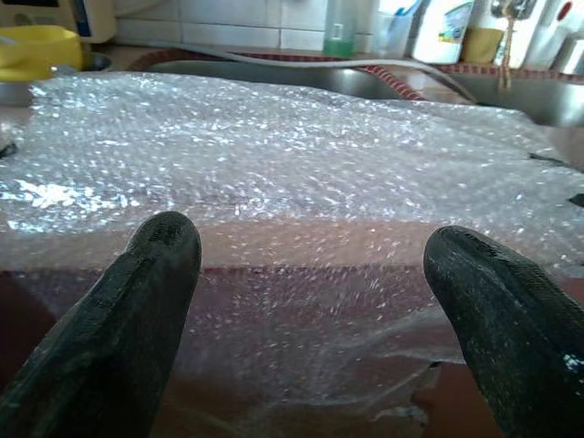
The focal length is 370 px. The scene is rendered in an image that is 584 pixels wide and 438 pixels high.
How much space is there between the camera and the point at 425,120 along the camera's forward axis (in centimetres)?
34.8

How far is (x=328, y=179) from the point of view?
0.274m

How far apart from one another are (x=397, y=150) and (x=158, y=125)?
199 millimetres

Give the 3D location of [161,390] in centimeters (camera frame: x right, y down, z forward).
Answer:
(-2.7, 3.6, 7.5)

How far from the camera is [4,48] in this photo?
358mm

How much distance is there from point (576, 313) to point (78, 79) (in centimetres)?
40.8

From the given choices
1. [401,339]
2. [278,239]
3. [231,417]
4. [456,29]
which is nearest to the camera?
[278,239]

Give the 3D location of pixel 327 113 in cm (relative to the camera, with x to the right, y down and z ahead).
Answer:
(3.1, -9.5, 33.8)

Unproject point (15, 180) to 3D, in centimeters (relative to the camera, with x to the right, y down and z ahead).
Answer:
(-19.2, -2.5, 25.2)

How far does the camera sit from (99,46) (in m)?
0.632

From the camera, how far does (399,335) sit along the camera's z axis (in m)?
0.371

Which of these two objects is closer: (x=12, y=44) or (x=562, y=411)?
(x=562, y=411)

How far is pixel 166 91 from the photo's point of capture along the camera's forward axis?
345 millimetres

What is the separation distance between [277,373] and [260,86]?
32.7 centimetres

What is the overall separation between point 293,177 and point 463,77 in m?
0.636

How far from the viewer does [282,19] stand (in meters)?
0.731

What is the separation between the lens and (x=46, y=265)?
0.283m

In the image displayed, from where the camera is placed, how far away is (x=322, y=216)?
0.865 feet

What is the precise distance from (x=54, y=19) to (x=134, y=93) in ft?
1.111

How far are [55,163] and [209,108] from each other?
13.0 centimetres

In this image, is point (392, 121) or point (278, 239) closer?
point (278, 239)

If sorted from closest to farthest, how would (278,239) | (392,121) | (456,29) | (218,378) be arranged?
(278,239)
(392,121)
(218,378)
(456,29)
